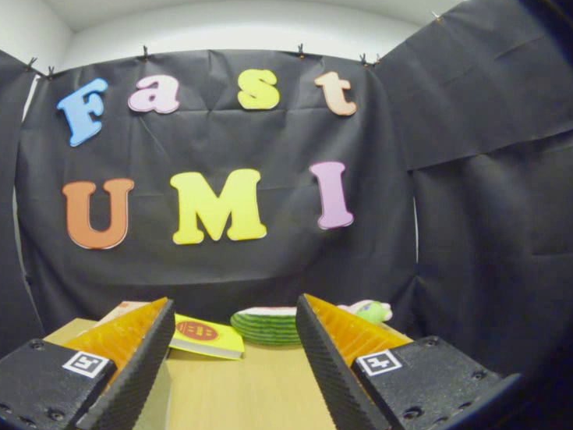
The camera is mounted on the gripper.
depth offset the spot at 110,136 relative to the yellow book seen at 206,336: 254 millimeters
measured depth of the spot at 396,159: 1141 millimeters
the yellow book seen at 206,336 distance from the spot at 167,92: 1167 millimeters
true distance the spot at 211,276 to the spot at 316,46: 1515 millimeters
estimated depth of the spot at 316,46: 1196 millimeters
